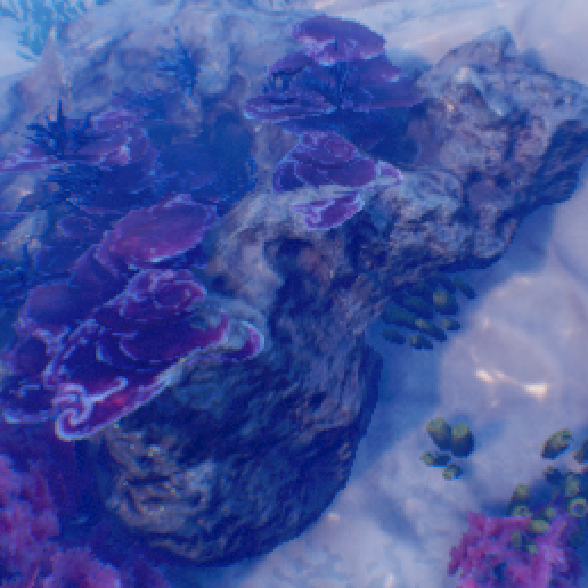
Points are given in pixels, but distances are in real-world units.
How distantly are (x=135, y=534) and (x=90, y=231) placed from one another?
2.73 m

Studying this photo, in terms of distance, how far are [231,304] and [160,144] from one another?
3.31 metres

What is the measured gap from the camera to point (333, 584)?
633 cm

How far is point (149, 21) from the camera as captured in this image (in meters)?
8.87

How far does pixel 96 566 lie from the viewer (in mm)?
5871

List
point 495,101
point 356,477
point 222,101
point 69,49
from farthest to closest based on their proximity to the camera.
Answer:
point 69,49
point 222,101
point 356,477
point 495,101

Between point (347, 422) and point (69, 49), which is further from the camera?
point (69, 49)

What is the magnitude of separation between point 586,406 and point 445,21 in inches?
180

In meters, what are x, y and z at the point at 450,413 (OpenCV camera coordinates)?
(1.53, 1.11, 7.16)

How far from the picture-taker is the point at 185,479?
5650 millimetres

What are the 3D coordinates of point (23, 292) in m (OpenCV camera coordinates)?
(-2.40, -0.06, 6.79)

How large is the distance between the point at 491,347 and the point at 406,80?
2.97 metres

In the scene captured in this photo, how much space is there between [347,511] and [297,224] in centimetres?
267

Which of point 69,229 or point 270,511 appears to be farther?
point 69,229

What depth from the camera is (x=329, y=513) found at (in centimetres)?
686

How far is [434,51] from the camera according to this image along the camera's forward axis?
7.83 meters

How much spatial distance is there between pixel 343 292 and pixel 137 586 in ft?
9.05

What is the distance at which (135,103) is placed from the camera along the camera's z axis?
26.7 feet

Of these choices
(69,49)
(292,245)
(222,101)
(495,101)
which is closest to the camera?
(292,245)

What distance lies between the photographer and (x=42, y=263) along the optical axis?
690 centimetres

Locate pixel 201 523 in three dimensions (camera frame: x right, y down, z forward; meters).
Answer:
(-0.69, 1.72, 6.00)

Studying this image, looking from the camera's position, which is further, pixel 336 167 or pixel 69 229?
pixel 69 229

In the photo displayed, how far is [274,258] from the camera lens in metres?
6.04
